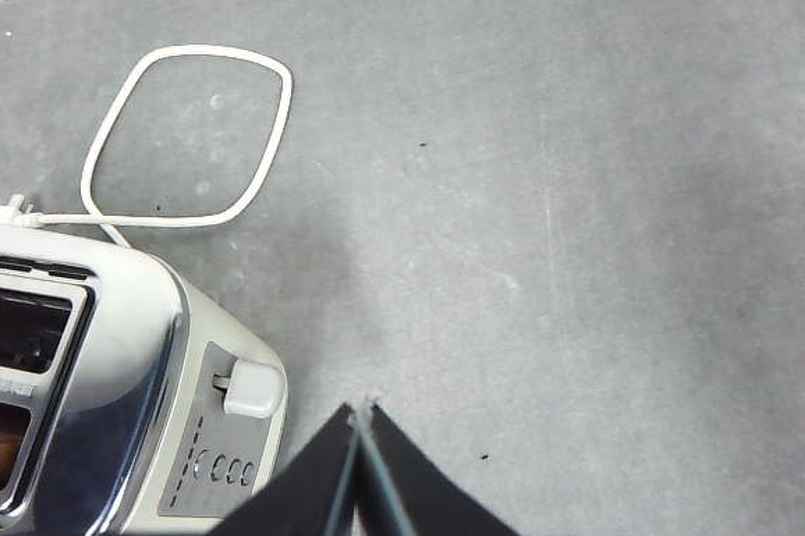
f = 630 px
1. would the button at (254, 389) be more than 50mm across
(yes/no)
no
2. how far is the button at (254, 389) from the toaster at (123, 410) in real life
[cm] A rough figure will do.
6cm
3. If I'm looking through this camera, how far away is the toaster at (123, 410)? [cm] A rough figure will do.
28cm
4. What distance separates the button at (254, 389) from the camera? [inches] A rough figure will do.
12in
